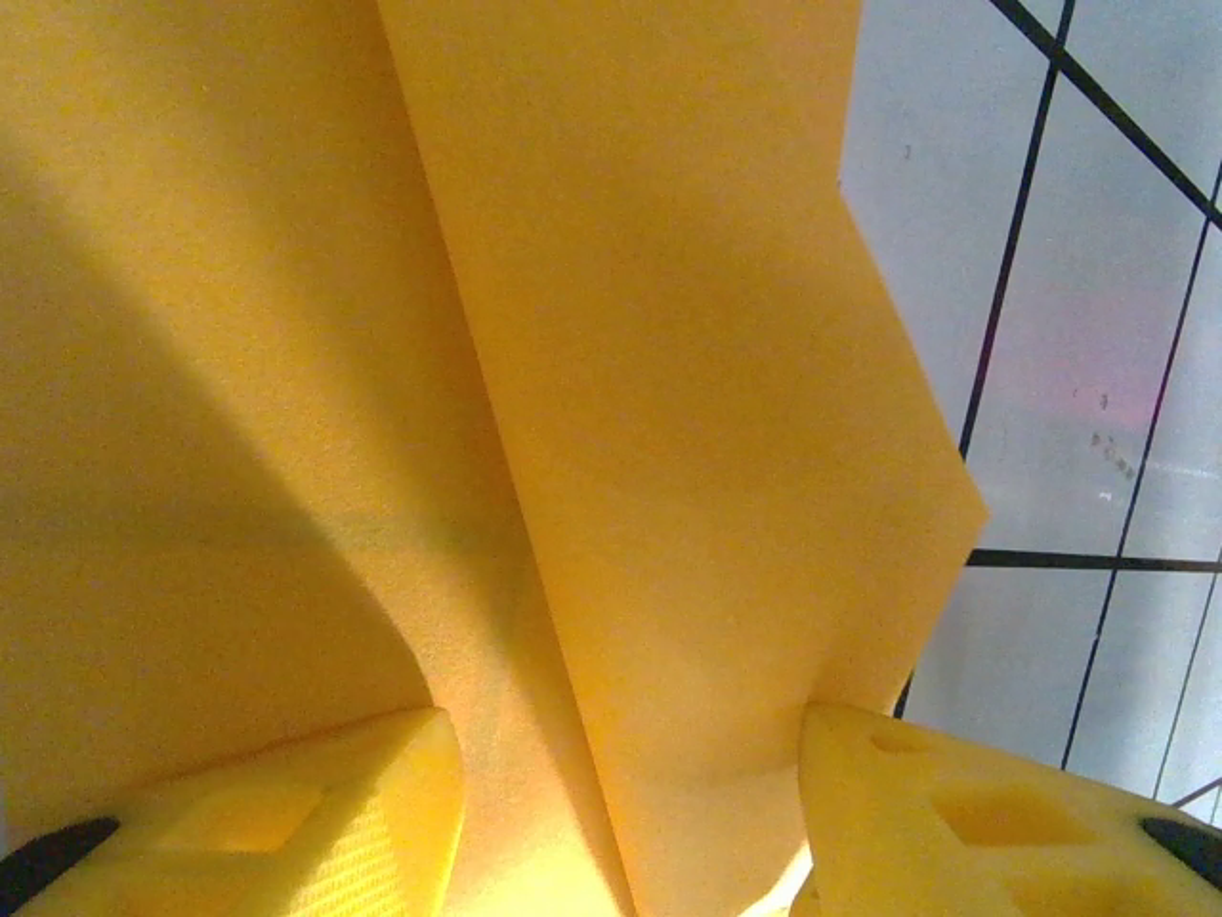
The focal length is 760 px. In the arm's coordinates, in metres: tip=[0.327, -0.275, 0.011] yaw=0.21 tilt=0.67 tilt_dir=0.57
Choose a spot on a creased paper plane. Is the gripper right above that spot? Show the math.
Creased paper plane: at (631, 478)
Spot straight below the gripper: (619, 738)
Offset right in the image ≈ 0.000 m
Offset up in the image ≈ 0.035 m
Image right, in the arm's axes = (cos(yaw), sin(yaw)) = (cos(0.21), sin(0.21)) = (0.978, 0.208)
Image up, in the arm's axes = (-sin(yaw), cos(yaw)) = (-0.208, 0.978)
Move = offset right × image right + offset up × image up = 0.000 × (0.978, 0.208) + 0.035 × (-0.208, 0.978) = (-0.007, 0.034) m
Goal = tip + move = (0.327, -0.275) + (-0.007, 0.034) = (0.320, -0.241) m
Distance to move = √((-0.007)² + 0.034²) = 0.035 m
Lined up (within 0.02 m)? 0.035 ≥ 0.02, so no
